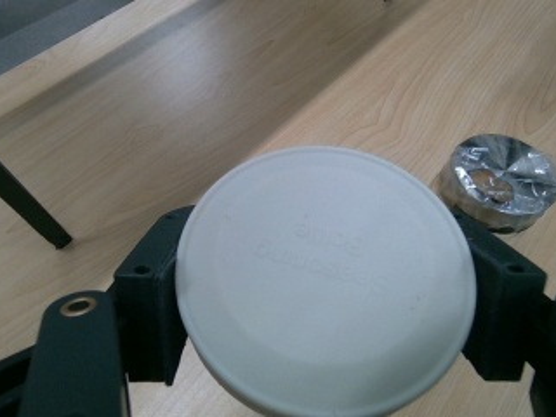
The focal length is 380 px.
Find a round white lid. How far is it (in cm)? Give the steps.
Pixel: (327, 282)
Edge pixels: (178, 280), (475, 280)
Size in pixels = 475 − 178 = 297 px
True size ≈ 6.6 cm
Depth = focal length × true size / size in pixels = 380 × 6.6 / 297 = 8.4 cm
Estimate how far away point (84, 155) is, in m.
0.449
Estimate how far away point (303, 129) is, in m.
0.476
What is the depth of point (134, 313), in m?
0.077
